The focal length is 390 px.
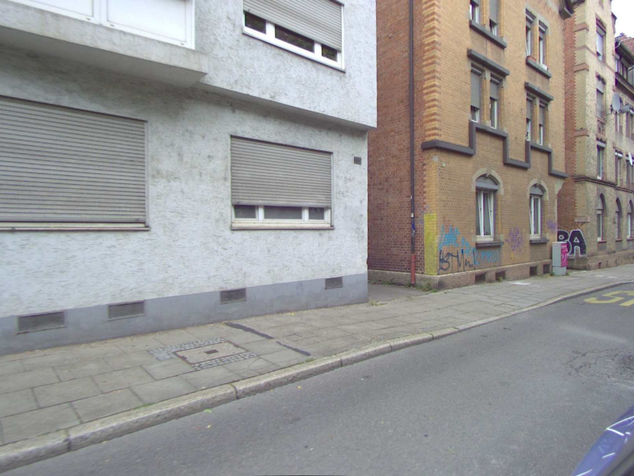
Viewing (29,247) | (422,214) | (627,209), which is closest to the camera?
(29,247)

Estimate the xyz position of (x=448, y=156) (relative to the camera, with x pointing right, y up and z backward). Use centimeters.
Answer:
(377, 224, -1141)

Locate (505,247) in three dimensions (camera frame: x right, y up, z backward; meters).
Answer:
(6.48, -0.30, -13.82)

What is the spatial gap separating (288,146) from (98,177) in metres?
3.42

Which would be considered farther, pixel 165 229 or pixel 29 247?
pixel 165 229

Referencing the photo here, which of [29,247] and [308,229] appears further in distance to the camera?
[308,229]

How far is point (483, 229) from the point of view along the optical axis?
1326 cm

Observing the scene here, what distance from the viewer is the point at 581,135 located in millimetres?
20106

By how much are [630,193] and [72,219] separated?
31.4m

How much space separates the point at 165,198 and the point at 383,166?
26.5ft

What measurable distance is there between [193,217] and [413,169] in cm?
731

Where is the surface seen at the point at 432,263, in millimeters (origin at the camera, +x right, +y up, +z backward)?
(3255, -692, -11226)

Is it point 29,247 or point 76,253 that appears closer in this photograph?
point 29,247

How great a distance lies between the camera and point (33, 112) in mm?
4778

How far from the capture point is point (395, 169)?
1212cm

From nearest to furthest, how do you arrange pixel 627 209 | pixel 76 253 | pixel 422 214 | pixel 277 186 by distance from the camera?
1. pixel 76 253
2. pixel 277 186
3. pixel 422 214
4. pixel 627 209

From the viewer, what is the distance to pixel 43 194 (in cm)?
485

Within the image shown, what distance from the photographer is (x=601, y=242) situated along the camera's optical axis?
21.1 meters

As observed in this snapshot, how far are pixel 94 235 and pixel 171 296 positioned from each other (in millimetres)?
1394

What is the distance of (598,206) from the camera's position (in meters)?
20.8

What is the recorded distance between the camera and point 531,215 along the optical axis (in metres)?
15.6

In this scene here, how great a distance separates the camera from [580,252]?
20.3m

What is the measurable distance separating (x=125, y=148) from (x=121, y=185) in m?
0.51
